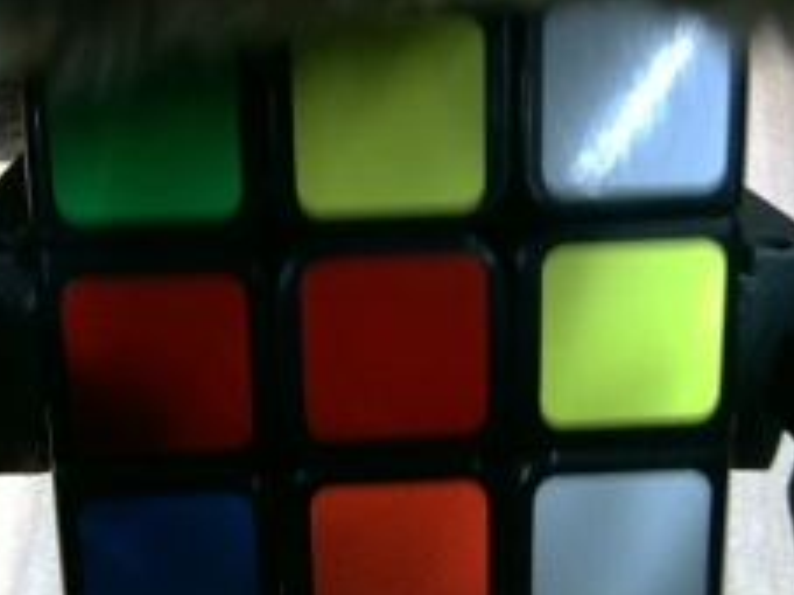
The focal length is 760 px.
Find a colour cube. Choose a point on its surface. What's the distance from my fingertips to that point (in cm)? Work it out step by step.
Where the fingertips would meet: at (327, 156), depth ≈ 10.8 cm
Colour cube: at (390, 232), depth ≈ 6.7 cm
Ahead = object depth - fingertip depth = 6.7 - 10.8 = -4.1 cm
Right of the fingertips ≈ 0.4 cm
Down from the fingertips ≈ 0.8 cm
Distance = √(ahead² + right² + down²) = √((-4.1)² + 0.4² + 0.8²) = 4.2 cm
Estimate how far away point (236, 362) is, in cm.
6.9
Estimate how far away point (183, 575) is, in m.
0.07
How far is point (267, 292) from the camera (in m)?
0.07
